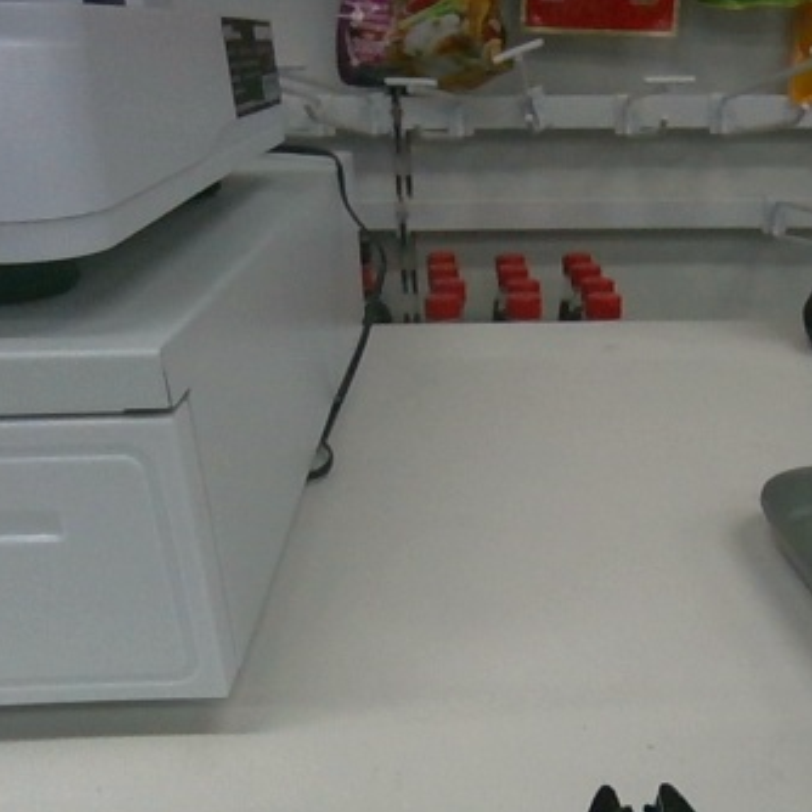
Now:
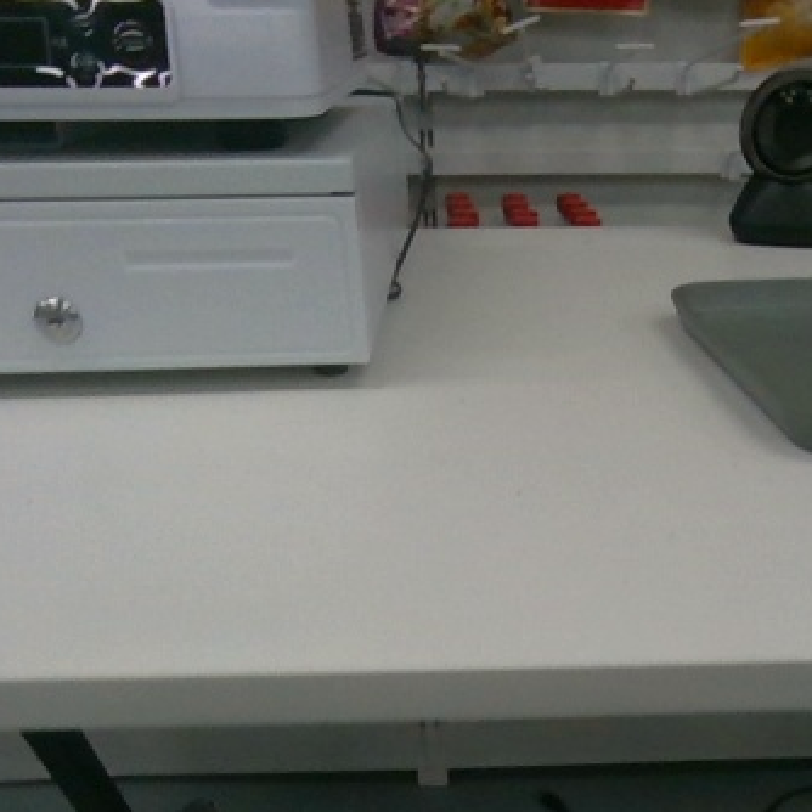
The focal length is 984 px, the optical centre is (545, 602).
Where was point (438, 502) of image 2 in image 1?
out of view
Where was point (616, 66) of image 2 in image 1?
[636, 100]
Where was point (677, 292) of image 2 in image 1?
[769, 489]
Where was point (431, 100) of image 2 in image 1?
[409, 140]
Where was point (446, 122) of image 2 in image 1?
[427, 166]
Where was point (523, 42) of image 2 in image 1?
[522, 71]
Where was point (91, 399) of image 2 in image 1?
out of view
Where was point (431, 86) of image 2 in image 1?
[408, 123]
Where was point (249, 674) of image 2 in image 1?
out of view
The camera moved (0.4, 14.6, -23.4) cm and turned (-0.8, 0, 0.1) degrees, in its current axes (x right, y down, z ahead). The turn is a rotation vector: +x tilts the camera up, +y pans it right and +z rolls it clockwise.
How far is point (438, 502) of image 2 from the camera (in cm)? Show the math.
Match in image 1: out of view, so can't triangulate
Depth by eye ≈ 39.8 cm
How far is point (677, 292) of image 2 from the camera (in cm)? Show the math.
Match in image 1: (769, 489)
Lens distortion: small
Without the rotation = (769, 489) rotated by (0.8, 0, -0.1) degrees = (769, 475)
Parallax in y = 475 - 292 = 183 px
Pixels from centre = 475 - 602 = -127 px
Depth = (focal length × move down - pixels from centre × move ahead) / parallax = (984 × 14.6 - (-127) × (-23.4)) / 183 = (14366.4 - 2971.8) / 183 = 11394.6 / 183 = 62.3 cm
